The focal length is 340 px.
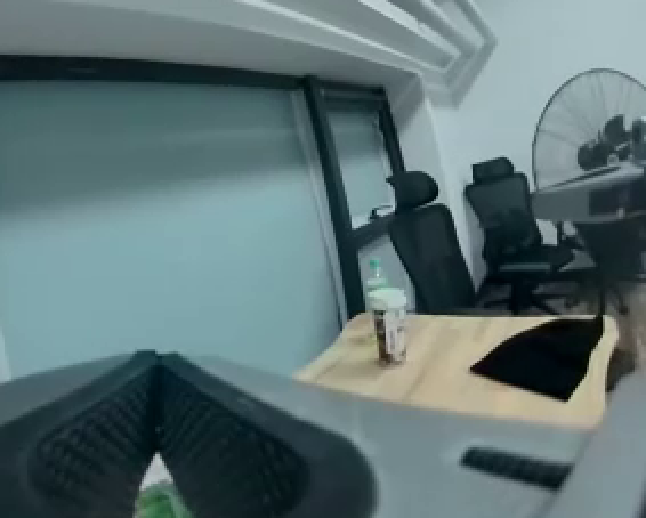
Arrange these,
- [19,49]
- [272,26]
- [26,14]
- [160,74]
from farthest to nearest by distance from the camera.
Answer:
[272,26] → [160,74] → [19,49] → [26,14]

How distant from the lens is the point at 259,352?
144.4 cm

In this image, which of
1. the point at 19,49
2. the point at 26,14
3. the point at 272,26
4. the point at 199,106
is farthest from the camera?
the point at 199,106

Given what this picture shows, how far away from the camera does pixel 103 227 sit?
887 millimetres

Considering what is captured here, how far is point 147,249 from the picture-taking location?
39.97 inches

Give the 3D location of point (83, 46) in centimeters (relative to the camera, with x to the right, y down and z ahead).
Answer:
(-64.2, -61.2, 69.2)

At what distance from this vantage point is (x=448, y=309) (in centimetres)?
166.7

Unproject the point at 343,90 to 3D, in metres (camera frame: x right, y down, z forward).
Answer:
(0.174, -0.961, 1.956)

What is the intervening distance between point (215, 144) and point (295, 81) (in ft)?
2.189

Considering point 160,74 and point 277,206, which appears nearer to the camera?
point 160,74

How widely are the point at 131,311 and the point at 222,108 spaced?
0.874 m

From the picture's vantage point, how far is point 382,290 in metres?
0.962

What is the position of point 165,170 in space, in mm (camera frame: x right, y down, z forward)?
(-518, -297, 1060)

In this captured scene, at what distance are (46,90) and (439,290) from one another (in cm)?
172.3

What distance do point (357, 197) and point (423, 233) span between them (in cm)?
53.6

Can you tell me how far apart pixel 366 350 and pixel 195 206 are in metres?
0.728

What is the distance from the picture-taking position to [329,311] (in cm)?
184.5

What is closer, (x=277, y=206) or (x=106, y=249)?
(x=106, y=249)

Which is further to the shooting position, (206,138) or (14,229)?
(206,138)

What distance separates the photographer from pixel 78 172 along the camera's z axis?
0.808 meters

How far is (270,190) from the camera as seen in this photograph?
4.898ft

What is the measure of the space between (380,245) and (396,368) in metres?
1.354

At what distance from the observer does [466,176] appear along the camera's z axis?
9.951 ft
